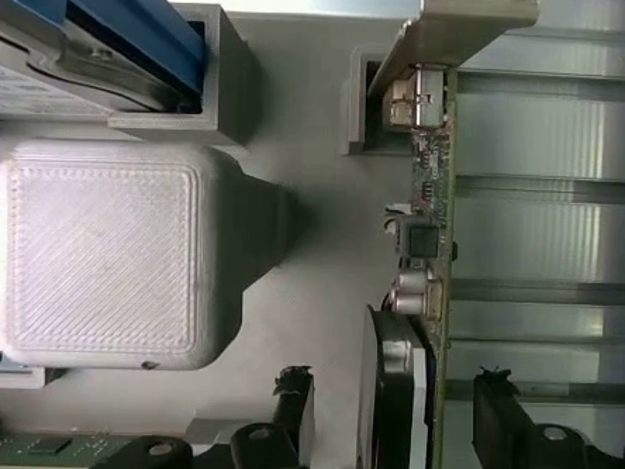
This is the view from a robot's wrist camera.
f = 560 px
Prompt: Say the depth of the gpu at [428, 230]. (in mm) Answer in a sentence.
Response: It's 133 mm away.

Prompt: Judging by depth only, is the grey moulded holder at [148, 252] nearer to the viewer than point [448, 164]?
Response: yes

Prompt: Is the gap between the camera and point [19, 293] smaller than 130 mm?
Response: yes

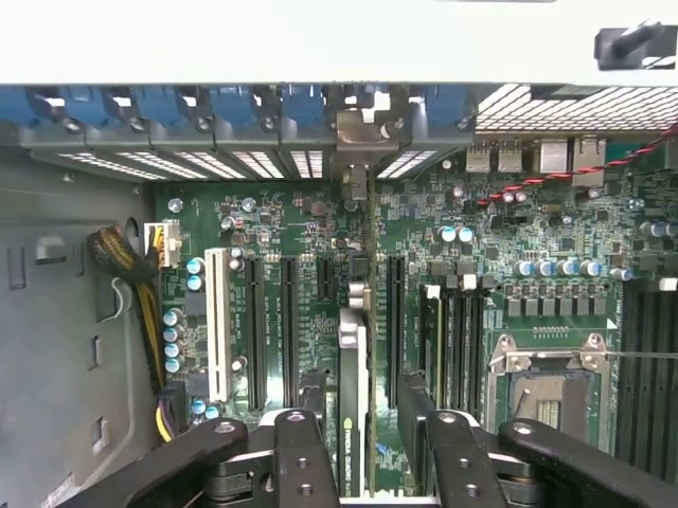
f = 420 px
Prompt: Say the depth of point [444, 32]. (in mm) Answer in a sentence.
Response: It's 89 mm away.

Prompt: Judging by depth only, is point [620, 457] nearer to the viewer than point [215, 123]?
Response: no

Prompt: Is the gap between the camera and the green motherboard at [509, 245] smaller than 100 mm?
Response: no

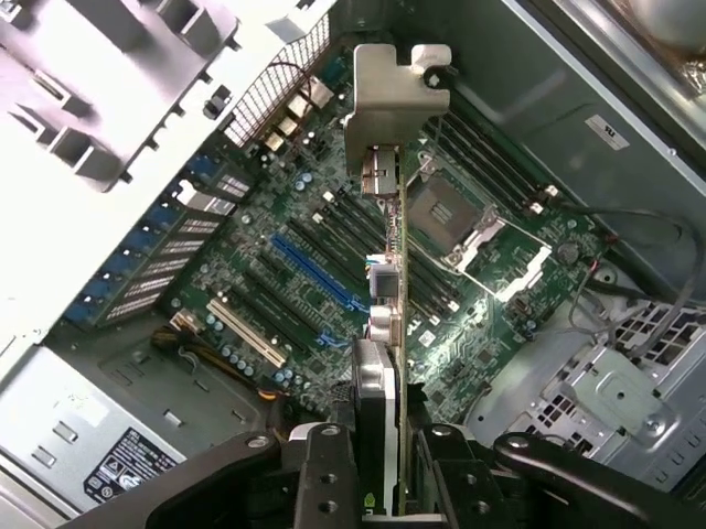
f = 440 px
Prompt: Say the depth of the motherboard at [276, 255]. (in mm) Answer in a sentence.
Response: It's 393 mm away.

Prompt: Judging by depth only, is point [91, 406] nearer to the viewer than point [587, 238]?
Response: yes

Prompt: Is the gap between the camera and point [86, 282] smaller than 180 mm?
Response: no

